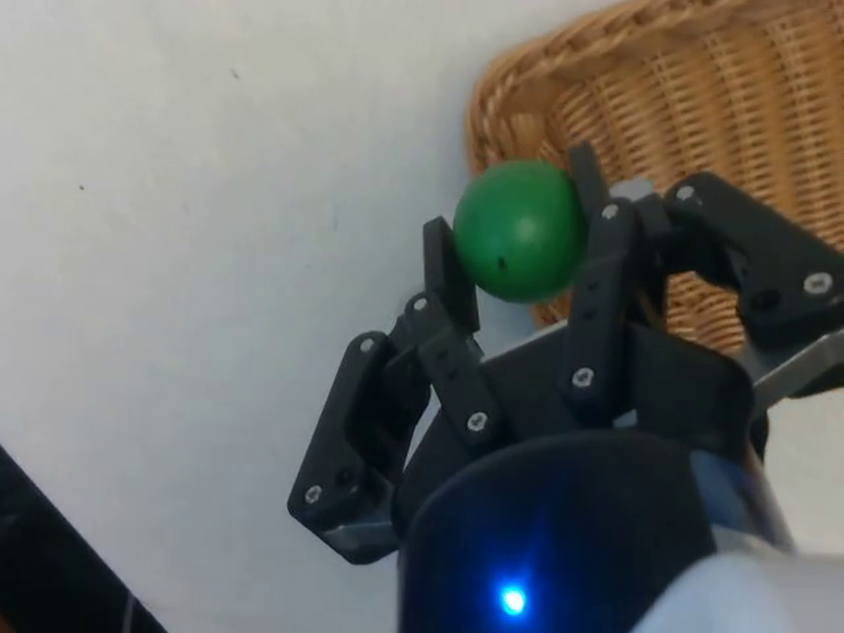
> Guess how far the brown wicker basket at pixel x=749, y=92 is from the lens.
Roughly 35 centimeters.
